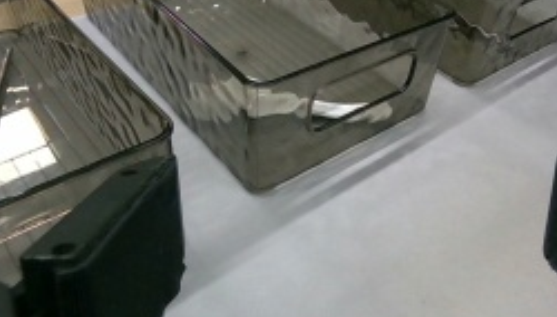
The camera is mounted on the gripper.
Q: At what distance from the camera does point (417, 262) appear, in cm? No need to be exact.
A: 25
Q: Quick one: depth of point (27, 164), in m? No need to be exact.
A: 0.29
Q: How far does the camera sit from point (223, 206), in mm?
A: 271
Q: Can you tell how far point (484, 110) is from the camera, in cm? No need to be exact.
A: 34
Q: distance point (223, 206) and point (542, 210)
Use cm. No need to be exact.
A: 19
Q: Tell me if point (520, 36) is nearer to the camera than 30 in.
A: Yes
